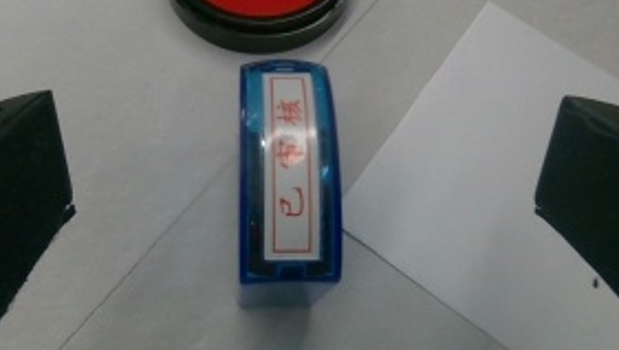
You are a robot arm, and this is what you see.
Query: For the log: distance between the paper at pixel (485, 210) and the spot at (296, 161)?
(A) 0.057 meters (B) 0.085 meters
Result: B
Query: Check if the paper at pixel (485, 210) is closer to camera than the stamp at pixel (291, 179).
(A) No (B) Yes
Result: A
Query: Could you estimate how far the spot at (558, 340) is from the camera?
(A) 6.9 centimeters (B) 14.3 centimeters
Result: B
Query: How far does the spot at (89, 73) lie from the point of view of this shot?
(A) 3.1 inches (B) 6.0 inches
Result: B
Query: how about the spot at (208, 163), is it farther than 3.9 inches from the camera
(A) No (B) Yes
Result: B
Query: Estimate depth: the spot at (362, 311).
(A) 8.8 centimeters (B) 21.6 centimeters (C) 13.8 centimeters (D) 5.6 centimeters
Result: C
